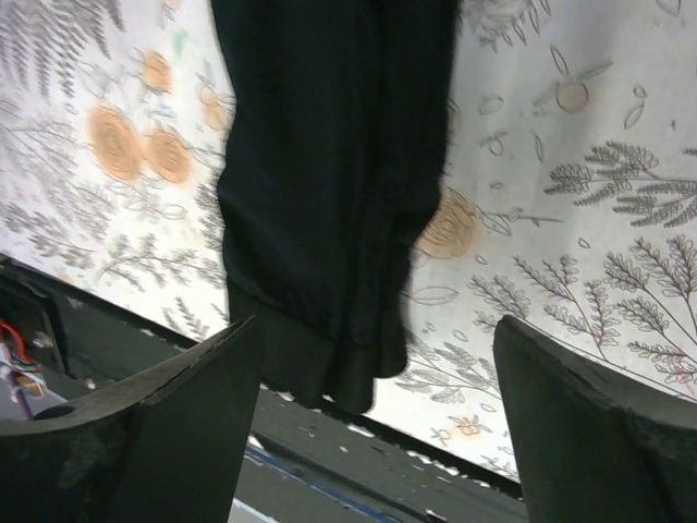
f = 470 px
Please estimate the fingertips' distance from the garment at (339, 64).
92 millimeters

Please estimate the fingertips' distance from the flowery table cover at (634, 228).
89 millimeters

